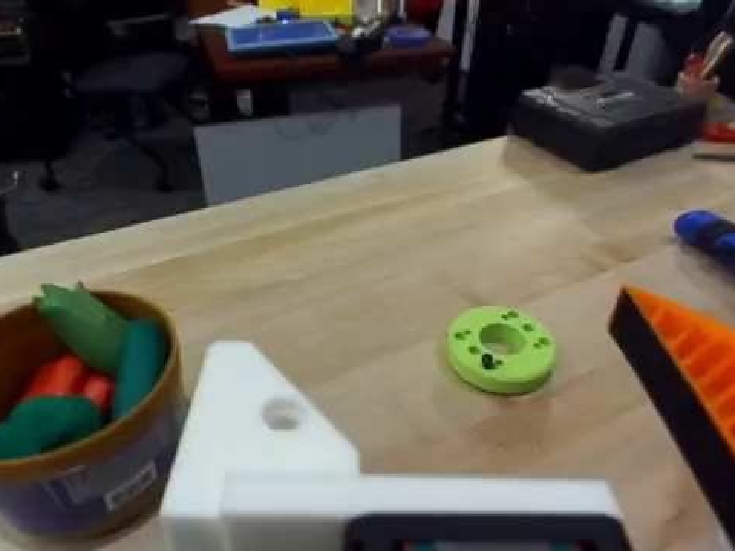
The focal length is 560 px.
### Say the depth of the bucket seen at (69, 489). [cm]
Approximately 28.8 cm

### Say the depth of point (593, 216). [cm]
Approximately 66.5 cm

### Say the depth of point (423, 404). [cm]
Approximately 43.0 cm

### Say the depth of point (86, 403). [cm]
Approximately 31.6 cm

